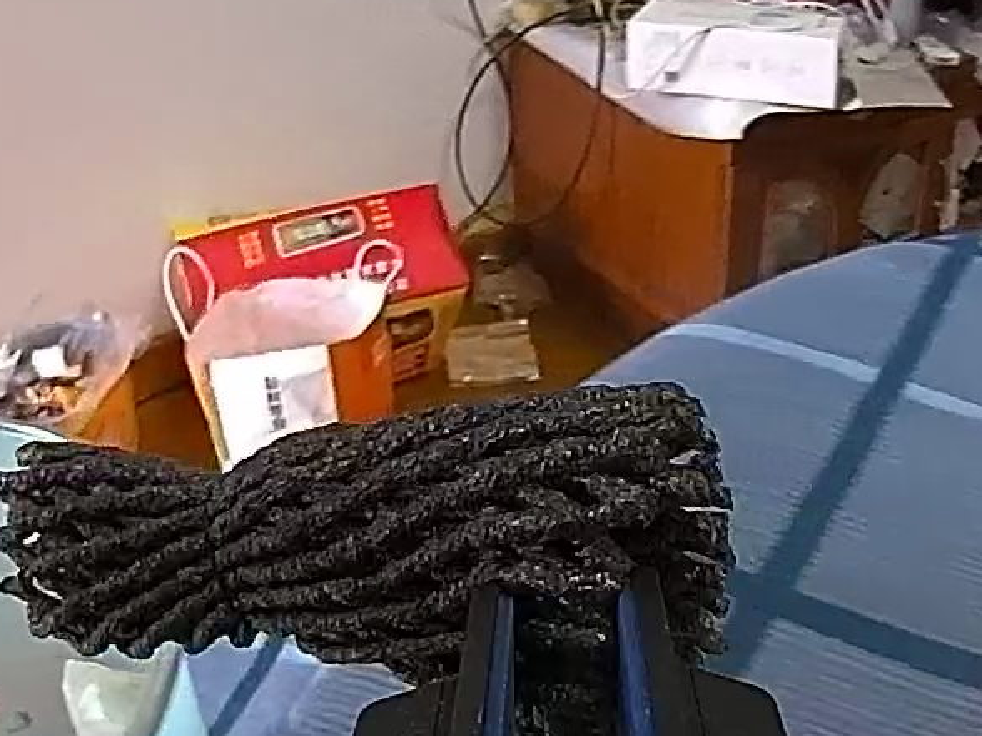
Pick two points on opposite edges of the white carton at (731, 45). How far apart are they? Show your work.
Real span ≈ 24.2 cm
Edges: (624, 35), (840, 56)
Span in the image = √((840 − 624)² + (56 − 35)²) = 217 px
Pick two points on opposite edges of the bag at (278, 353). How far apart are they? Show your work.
Real span ≈ 21.8 cm
Edges: (186, 354), (390, 353)
Span in the image = √((390 − 186)² + (354 − 353)²) = 204 px
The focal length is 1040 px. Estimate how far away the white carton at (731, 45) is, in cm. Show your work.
Depth = focal length × real span ÷ span in the image = 1040 × 24.2 ÷ 217 = 116.0 cm
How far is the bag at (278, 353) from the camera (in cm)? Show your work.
Depth = focal length × real span ÷ span in the image = 1040 × 21.8 ÷ 204 = 111.1 cm
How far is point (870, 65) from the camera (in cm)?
118.8
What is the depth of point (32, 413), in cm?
107.0
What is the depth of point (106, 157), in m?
1.239
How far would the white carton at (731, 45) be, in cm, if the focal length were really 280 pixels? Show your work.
Depth = focal length × real span ÷ span in the image = 280 × 24.2 ÷ 217 = 31.2 cm
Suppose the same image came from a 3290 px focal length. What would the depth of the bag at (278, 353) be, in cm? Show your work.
Depth = focal length × real span ÷ span in the image = 3290 × 21.8 ÷ 204 = 351.6 cm
